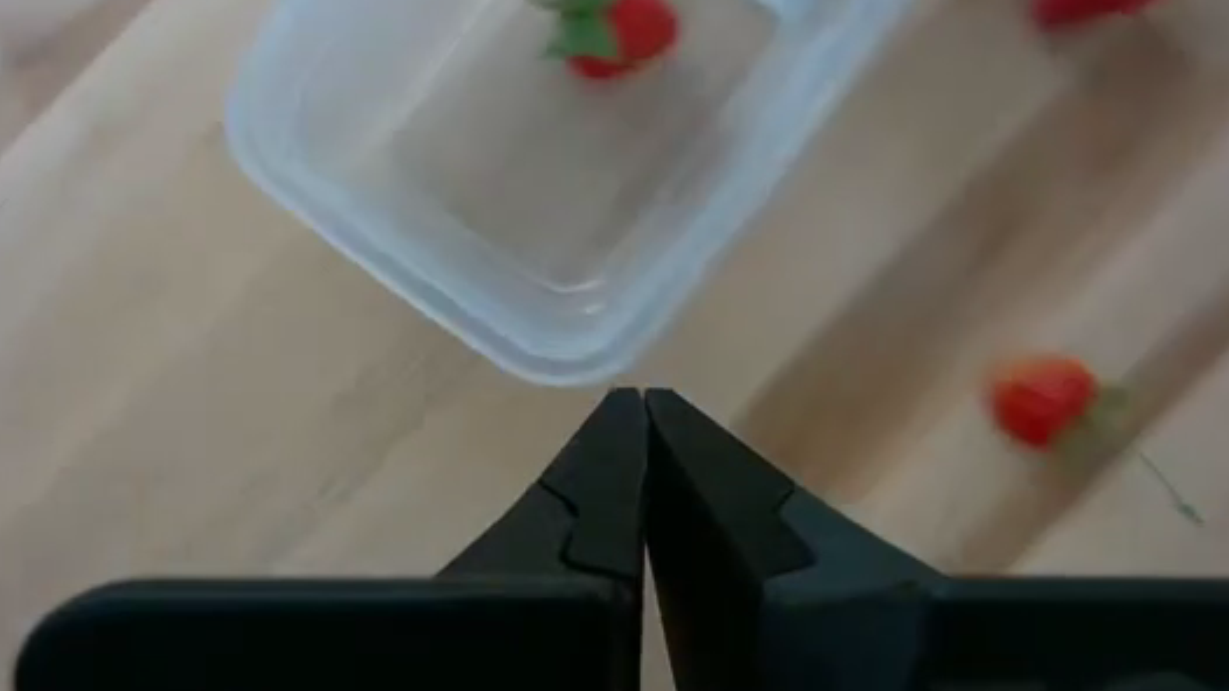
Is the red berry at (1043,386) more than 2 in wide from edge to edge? nope
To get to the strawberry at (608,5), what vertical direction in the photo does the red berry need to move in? up
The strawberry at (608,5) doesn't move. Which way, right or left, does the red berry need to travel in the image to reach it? left
